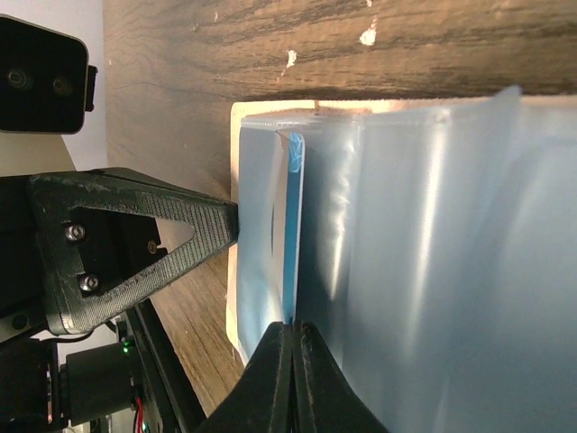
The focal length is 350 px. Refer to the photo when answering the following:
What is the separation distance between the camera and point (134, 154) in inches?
12.96

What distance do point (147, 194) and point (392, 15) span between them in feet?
0.329

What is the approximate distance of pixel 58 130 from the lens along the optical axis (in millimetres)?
160

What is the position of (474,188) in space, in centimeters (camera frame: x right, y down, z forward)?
(3.3, -0.5, 6.0)

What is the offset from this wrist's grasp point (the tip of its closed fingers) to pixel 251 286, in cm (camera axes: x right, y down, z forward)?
(-1.4, -1.0, 3.0)

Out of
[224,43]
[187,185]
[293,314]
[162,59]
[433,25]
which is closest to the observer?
[433,25]

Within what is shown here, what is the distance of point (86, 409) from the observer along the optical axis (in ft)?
0.993

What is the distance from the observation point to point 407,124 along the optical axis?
0.233 ft

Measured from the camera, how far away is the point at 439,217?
0.215ft

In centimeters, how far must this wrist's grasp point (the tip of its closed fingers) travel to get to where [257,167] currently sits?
5.9

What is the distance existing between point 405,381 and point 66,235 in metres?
0.129

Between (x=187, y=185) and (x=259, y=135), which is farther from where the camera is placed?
(x=187, y=185)

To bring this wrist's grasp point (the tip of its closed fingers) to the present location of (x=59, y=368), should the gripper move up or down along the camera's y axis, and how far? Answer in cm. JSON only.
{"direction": "down", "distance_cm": 10.2}

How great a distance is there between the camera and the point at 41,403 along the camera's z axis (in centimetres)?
28.0

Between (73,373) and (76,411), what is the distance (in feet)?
0.101

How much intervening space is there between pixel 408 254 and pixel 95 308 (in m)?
0.125

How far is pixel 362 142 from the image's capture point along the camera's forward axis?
8.2cm

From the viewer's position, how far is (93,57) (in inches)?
19.69

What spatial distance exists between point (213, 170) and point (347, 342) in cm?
11.1

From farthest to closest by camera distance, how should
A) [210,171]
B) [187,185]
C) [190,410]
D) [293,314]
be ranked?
1. [190,410]
2. [187,185]
3. [210,171]
4. [293,314]

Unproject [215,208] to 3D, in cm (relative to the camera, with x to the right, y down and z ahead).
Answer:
(-2.6, -0.3, 13.0)

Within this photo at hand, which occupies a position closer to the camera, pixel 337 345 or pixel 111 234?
pixel 337 345

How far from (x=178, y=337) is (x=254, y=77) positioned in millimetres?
194

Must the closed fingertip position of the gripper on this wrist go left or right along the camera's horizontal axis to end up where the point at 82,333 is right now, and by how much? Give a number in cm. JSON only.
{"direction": "left", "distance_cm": 8.4}

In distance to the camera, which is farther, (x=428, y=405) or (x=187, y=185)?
(x=187, y=185)

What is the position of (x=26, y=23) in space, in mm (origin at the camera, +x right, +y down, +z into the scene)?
(-102, -75, 137)

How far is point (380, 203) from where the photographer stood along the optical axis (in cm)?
7.8
